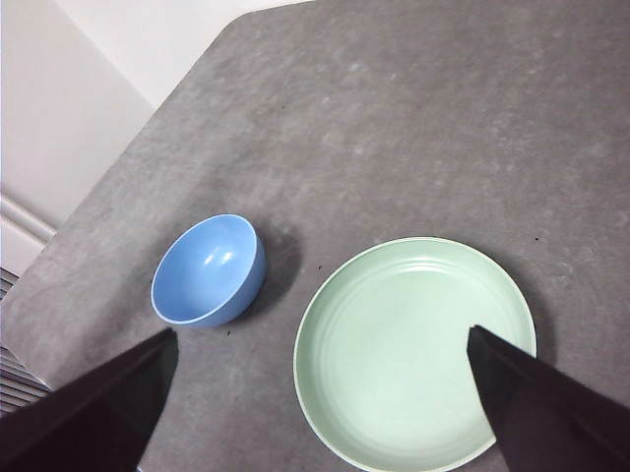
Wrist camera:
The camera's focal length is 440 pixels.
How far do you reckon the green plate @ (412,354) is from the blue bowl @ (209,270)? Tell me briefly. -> Roughly 27.4 centimeters in a straight line.
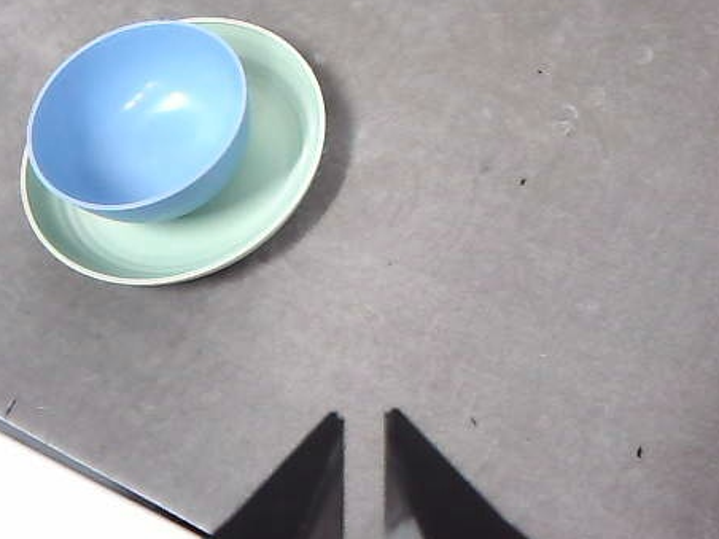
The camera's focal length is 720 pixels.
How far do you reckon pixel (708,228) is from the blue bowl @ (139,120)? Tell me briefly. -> Roughly 35.4 centimeters in a straight line.
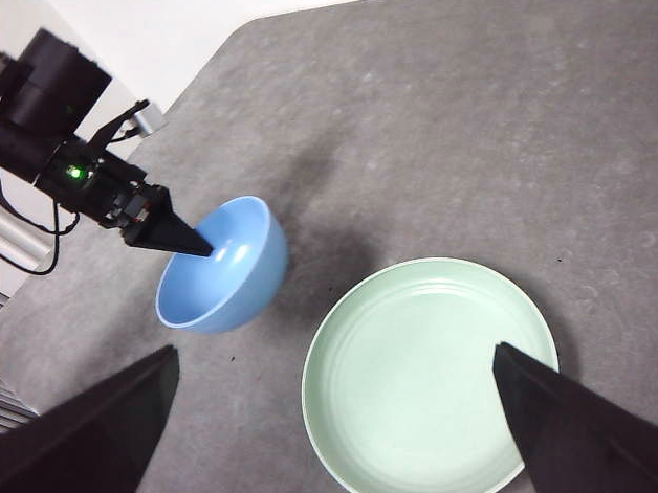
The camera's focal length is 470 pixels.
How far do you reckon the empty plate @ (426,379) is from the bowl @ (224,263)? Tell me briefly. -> Roughly 23.6 centimeters in a straight line.
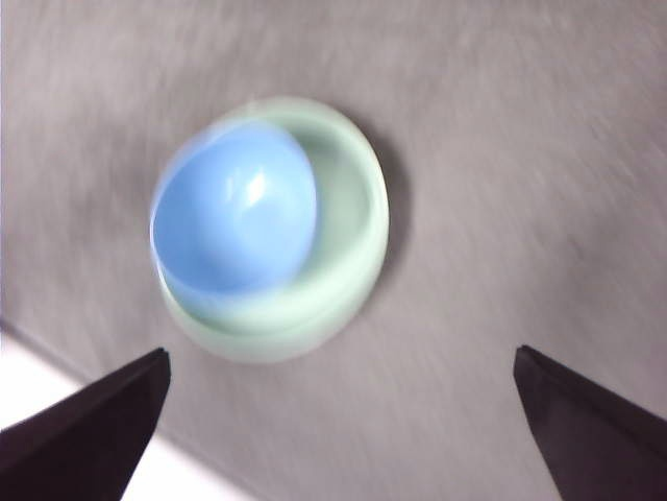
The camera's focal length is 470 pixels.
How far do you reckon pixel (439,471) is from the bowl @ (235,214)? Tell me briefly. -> Roughly 24.0 centimeters in a straight line.
